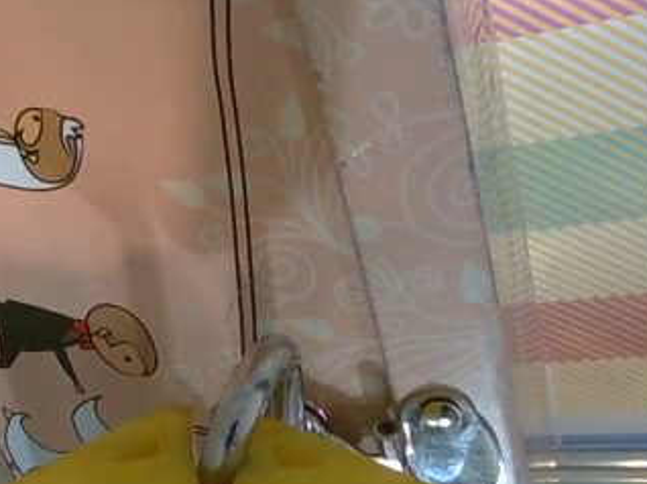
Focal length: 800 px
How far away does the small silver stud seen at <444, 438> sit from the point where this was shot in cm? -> 10.9
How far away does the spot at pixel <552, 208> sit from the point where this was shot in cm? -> 60.4
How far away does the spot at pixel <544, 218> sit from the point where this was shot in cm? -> 61.1
